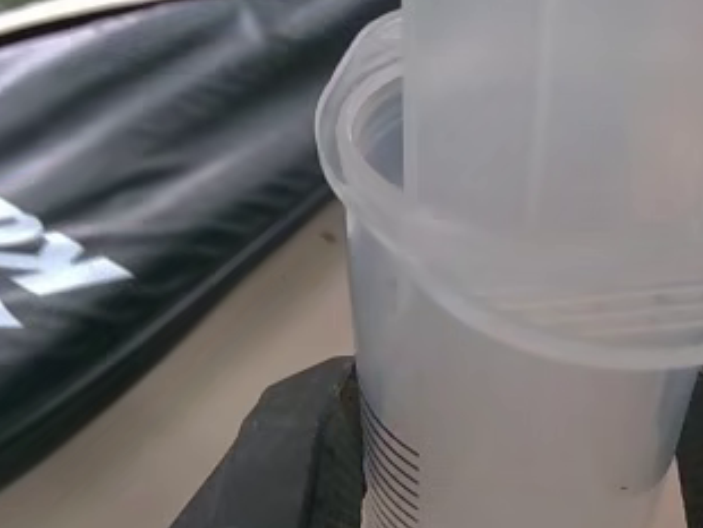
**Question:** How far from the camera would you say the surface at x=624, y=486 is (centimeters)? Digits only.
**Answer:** 8.5

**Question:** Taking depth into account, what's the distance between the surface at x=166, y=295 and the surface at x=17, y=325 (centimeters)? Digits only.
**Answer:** 5.0

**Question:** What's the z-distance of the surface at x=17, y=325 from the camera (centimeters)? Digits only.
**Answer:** 29.8

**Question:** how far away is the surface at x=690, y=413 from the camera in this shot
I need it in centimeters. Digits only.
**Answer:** 9.1

